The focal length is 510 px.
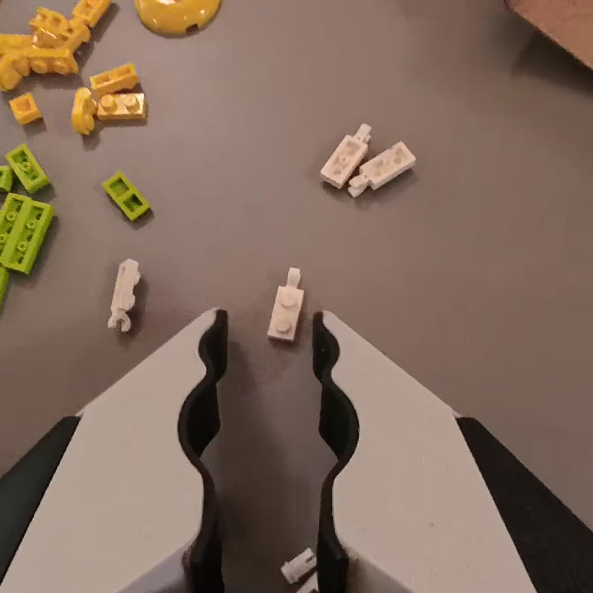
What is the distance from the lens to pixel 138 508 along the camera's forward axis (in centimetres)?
7.3

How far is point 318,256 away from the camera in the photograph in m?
0.166

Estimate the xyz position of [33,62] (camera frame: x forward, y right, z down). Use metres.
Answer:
(0.189, -0.093, -0.081)

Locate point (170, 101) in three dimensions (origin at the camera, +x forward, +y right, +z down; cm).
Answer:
(18.9, -4.5, -6.6)

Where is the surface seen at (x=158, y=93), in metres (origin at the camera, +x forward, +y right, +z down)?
(0.190, -0.049, -0.070)

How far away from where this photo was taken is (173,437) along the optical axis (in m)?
0.087

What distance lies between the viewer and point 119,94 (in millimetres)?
190

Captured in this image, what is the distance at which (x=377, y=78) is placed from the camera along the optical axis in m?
0.188

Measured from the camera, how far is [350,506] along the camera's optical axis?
0.244 feet

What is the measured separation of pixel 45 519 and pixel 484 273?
13.7 centimetres

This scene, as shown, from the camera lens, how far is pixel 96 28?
7.92 inches

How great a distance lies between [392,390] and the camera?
0.102 m

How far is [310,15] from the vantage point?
199 mm
